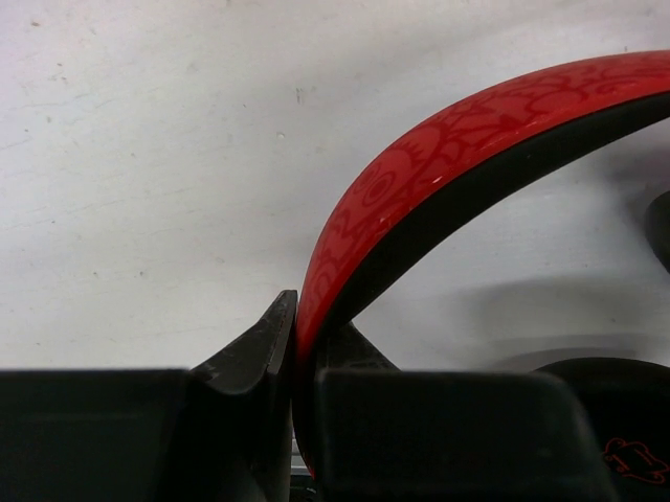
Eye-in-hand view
**How far away does the surface at column 386, row 50 sit from the point where this was shot?**
The surface at column 386, row 50 has a depth from the camera of 16.0 cm.

**Need depth of the surface at column 380, row 248 from the camera.**
The z-distance from the camera to the surface at column 380, row 248 is 8.3 cm.

**How far from the camera would you say the surface at column 644, row 81 is?**
The camera sees the surface at column 644, row 81 at a depth of 7.4 cm.

**Next: depth of the surface at column 416, row 312 minus depth of the surface at column 377, row 222.**
Relative to the camera, the surface at column 416, row 312 is deeper than the surface at column 377, row 222 by 13.3 cm.

**Work out how far the surface at column 443, row 132 is from the camera's viewpoint.**
In this image, the depth of the surface at column 443, row 132 is roughly 8.6 cm.

